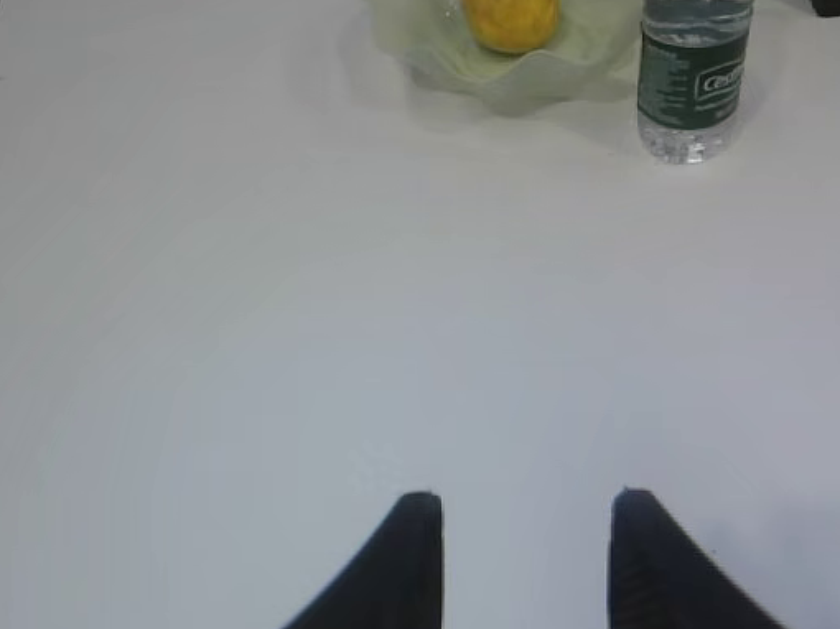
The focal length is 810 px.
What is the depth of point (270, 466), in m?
0.387
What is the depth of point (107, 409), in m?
0.419
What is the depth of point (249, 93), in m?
0.587
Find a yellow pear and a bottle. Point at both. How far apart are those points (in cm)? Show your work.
Yellow pear: at (511, 5), depth: about 54.1 cm
Bottle: at (697, 9), depth: about 41.8 cm
Gap in the image plane: about 10.8 cm
Depth gap = 54.1 - 41.8 = 12.3 cm
Straight-line distance = sqrt(gap in the image plane^2 + depth gap^2) = sqrt(10.8^2 + 12.3^2) = 16.4 cm
